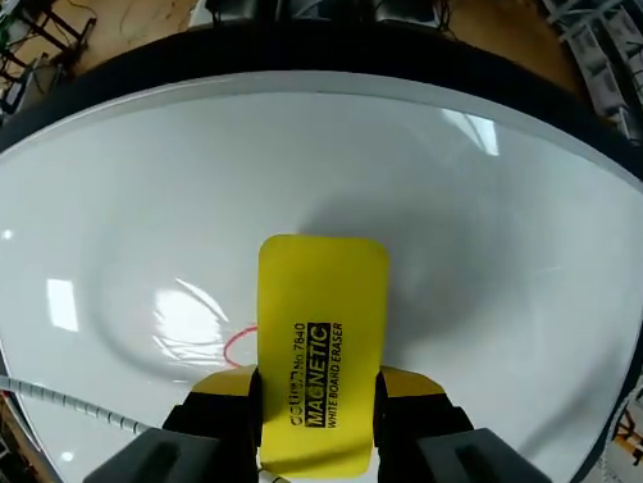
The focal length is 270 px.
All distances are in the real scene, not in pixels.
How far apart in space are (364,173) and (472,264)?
83 mm

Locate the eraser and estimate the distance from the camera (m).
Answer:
(319, 351), 0.087 m

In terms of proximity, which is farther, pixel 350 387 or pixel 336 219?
pixel 336 219

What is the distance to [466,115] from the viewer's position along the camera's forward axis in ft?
0.464

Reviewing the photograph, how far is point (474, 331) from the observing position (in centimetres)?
14.3

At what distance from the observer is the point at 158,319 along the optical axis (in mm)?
138

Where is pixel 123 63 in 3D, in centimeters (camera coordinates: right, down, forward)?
(-15.7, -14.6, 13.6)

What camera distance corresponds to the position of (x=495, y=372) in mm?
145

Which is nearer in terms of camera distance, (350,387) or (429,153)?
(350,387)

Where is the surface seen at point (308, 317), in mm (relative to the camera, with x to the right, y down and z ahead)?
(-4, 25, 88)

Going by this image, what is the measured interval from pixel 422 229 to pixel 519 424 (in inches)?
8.04

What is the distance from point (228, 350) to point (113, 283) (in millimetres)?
90

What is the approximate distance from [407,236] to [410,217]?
0.011 meters

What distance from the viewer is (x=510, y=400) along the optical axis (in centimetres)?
14.6

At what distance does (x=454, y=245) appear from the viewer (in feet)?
0.466

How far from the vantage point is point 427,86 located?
0.141 m

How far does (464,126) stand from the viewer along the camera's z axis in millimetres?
142
